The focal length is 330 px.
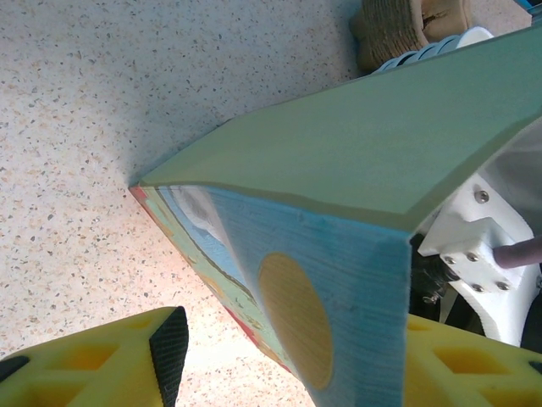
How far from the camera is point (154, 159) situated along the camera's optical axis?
283mm

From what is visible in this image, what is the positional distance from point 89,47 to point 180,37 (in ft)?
0.25

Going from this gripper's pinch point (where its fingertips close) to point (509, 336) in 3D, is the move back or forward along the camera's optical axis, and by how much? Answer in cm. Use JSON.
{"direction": "forward", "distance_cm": 4.3}

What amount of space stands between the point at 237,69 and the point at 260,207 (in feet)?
0.92

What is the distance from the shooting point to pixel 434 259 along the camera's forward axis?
134mm

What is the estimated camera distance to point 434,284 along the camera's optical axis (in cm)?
14.0

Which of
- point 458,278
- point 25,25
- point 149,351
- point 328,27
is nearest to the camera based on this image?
point 149,351

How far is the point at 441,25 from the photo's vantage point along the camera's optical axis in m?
0.37

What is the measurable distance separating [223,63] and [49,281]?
0.782 ft

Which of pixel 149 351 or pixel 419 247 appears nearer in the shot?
pixel 149 351

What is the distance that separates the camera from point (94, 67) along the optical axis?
25.8 cm

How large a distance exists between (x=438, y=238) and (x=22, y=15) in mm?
304

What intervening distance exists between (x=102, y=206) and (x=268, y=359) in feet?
0.75

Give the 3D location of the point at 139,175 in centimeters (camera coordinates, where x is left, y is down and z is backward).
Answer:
(11.1, -2.3, -27.7)

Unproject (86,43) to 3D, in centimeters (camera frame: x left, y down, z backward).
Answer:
(14.4, -12.4, -25.5)

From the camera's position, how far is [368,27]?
358mm

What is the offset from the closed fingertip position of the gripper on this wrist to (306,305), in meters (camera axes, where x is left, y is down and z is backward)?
(-0.006, -0.012, 0.020)

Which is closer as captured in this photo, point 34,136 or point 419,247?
point 419,247

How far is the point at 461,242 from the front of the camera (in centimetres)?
12.6

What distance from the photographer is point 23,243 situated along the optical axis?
23.6cm

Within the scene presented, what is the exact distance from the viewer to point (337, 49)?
392 mm

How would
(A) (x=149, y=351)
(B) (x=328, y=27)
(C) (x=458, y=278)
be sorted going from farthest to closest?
(B) (x=328, y=27) → (C) (x=458, y=278) → (A) (x=149, y=351)

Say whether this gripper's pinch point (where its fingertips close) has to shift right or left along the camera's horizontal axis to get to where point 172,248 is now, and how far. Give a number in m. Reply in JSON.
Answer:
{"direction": "left", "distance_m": 0.089}

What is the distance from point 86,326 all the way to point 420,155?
28.4cm

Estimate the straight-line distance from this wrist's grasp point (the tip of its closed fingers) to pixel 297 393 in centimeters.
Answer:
33.1

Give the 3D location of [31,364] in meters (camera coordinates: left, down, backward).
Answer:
(0.044, 0.030, -0.060)

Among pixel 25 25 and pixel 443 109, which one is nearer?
pixel 443 109
